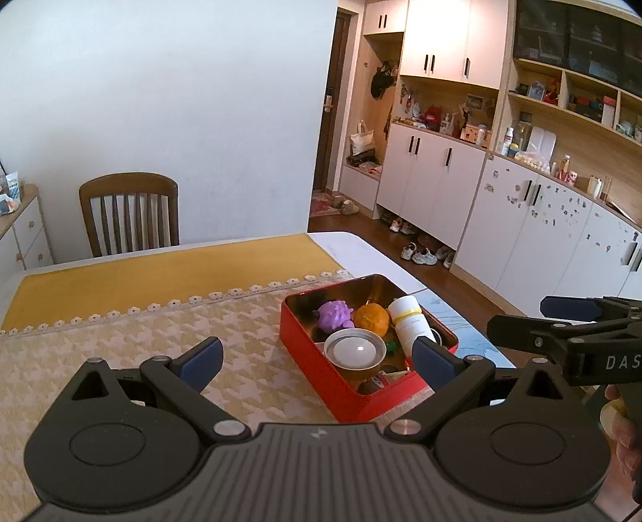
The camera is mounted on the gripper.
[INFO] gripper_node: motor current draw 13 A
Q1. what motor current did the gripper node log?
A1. 13 A

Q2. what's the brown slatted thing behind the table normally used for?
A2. It's a chair, so it's for sitting on.

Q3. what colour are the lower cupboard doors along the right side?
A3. The lower cupboard doors are white.

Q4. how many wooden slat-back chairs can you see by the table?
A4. just one

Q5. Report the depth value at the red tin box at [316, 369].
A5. 332 mm

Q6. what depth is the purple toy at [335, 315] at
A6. 398 mm

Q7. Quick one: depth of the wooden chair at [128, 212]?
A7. 1013 mm

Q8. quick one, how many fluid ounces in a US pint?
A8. 16 fluid ounces

